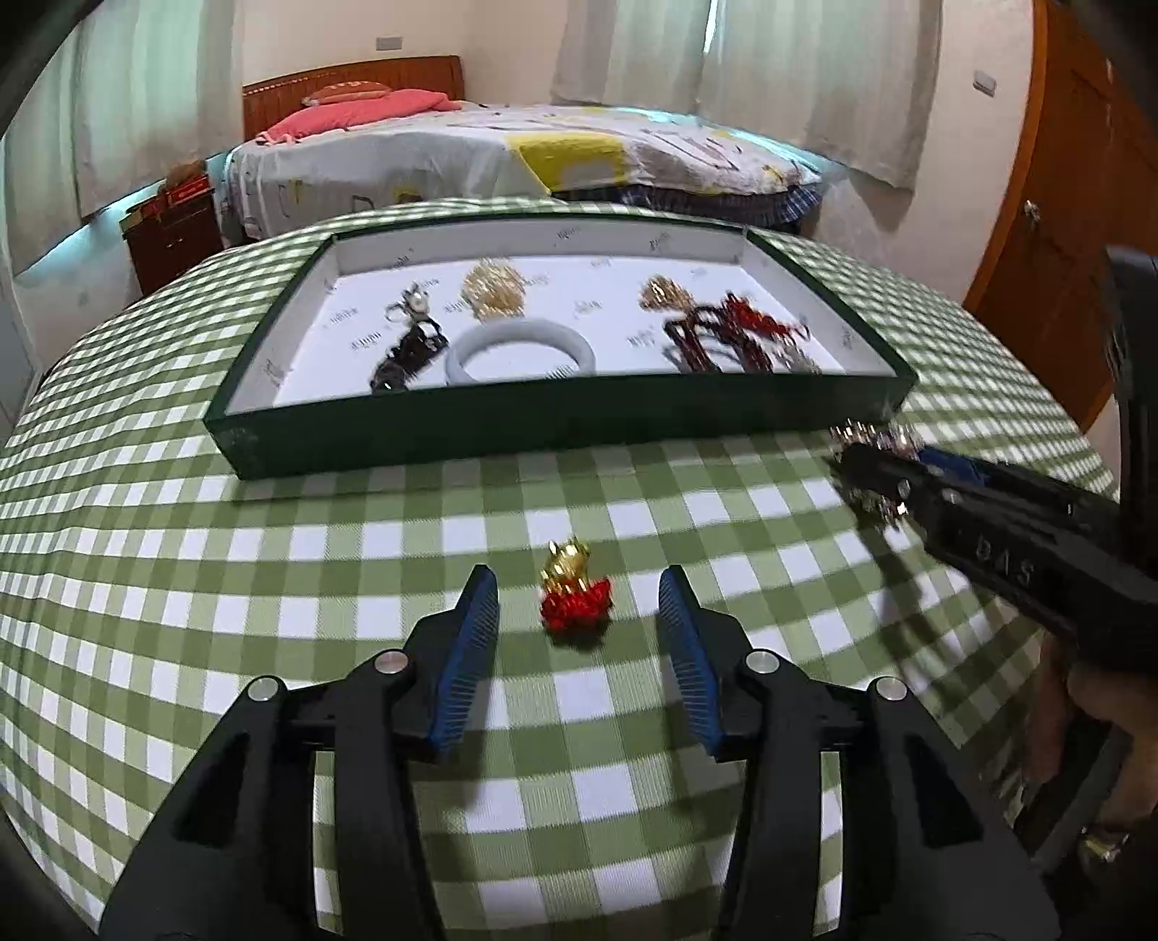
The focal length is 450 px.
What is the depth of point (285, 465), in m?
0.15
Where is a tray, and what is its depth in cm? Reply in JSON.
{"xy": [295, 406], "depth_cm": 12.8}
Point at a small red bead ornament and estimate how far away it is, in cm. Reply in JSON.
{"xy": [577, 602], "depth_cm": 11.9}
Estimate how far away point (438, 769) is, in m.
0.09
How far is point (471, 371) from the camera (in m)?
0.20
